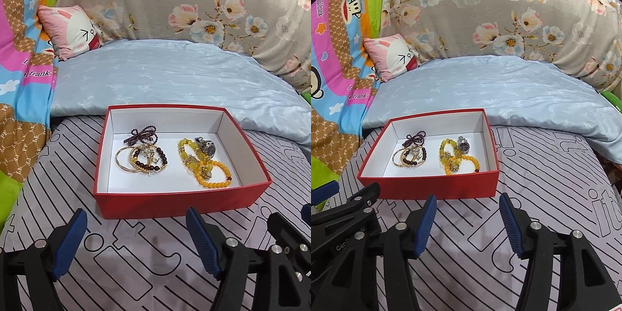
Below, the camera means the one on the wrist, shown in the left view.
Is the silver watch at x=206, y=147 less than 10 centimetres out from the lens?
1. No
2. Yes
1. No
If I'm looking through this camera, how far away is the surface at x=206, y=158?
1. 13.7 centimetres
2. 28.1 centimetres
2. 28.1 centimetres
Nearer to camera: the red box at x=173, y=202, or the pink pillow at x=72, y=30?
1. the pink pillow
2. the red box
2. the red box
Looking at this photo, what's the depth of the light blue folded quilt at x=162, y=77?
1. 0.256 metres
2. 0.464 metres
2. 0.464 metres
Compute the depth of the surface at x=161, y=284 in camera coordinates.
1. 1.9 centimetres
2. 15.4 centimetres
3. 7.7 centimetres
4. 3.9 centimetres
2. 15.4 centimetres
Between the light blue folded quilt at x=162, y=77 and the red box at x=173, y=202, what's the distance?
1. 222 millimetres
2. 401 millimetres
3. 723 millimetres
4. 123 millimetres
2. 401 millimetres
